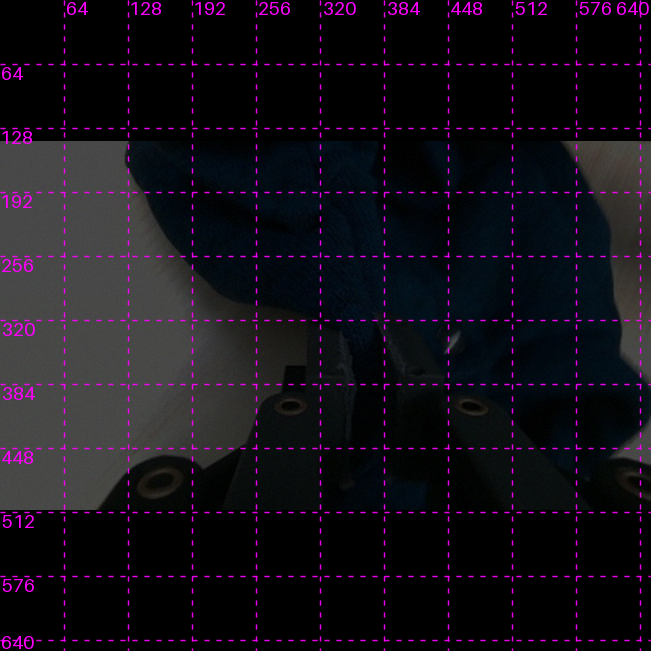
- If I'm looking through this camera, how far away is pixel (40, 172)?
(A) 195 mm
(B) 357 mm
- (A) 195 mm
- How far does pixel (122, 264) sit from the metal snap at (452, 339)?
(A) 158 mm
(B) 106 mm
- (A) 158 mm
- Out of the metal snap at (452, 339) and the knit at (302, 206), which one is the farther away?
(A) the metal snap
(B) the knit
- (A) the metal snap
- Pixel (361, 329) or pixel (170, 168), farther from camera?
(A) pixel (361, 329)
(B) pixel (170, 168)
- (B) pixel (170, 168)
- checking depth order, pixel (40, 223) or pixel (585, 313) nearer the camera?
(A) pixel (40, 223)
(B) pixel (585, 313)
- (B) pixel (585, 313)
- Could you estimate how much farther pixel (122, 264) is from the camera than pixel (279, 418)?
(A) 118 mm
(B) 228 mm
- (A) 118 mm
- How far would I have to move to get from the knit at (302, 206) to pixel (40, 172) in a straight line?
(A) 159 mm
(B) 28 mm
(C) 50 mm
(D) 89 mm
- (A) 159 mm
